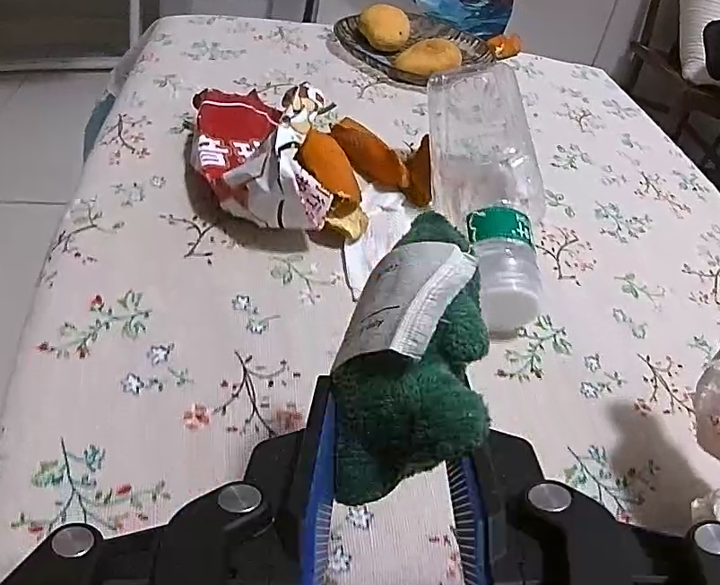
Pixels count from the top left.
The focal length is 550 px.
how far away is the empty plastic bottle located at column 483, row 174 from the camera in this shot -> 25.7 centimetres.
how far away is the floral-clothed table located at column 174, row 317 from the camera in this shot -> 22.8 centimetres.
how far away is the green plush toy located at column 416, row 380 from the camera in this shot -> 9.8 centimetres.
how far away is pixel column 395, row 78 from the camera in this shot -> 43.0 centimetres.
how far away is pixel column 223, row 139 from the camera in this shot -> 29.1 centimetres.
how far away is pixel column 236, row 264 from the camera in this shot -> 25.8 centimetres.
